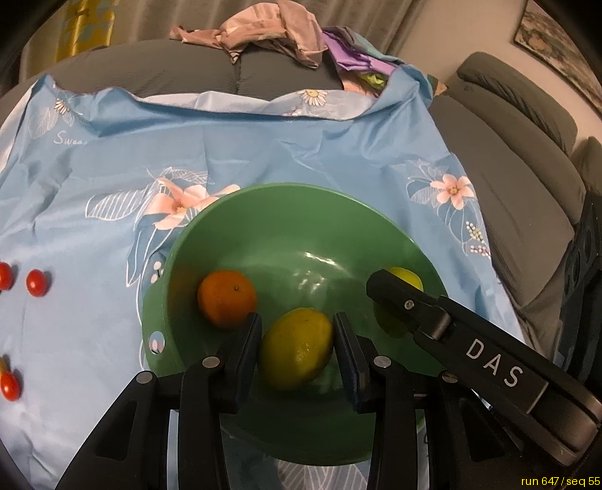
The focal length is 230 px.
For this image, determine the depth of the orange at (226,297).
It's 0.152 meters away.
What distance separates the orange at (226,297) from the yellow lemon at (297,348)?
Somewhere around 0.074 meters.
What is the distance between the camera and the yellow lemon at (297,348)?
About 0.097 meters.
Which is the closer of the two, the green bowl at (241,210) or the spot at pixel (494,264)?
The nearer one is the green bowl at (241,210).
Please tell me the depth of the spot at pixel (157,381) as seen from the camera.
Estimated at 0.065 meters.
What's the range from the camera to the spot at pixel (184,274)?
About 0.134 meters.
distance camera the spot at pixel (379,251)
I'd estimate 0.214 meters.
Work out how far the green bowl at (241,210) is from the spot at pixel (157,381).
0.137 meters
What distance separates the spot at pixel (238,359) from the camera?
I'd estimate 0.080 meters.
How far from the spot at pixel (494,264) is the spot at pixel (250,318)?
About 0.628 meters, straight-line.
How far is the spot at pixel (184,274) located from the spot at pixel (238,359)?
Around 0.079 meters.
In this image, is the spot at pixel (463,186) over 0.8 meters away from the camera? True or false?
False.
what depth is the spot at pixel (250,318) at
Depth: 0.109 meters.
